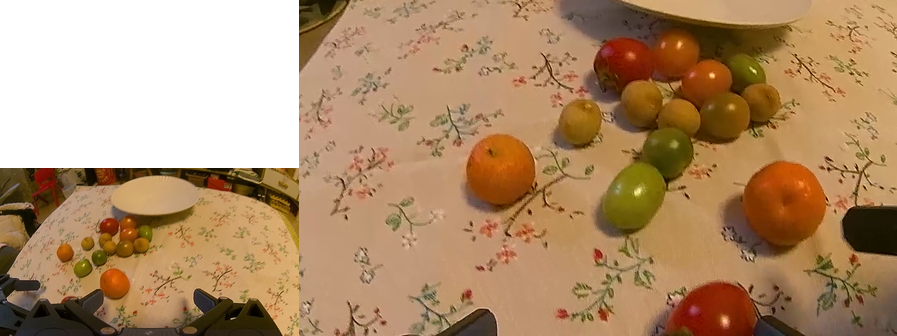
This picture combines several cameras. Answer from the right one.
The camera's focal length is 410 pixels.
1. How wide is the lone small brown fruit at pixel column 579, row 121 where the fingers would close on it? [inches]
1.0 in
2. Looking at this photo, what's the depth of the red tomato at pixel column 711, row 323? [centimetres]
14.4 cm
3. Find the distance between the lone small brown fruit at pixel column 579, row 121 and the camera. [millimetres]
218 mm
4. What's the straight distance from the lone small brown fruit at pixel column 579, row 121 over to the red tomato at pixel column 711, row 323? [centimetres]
13.2 cm
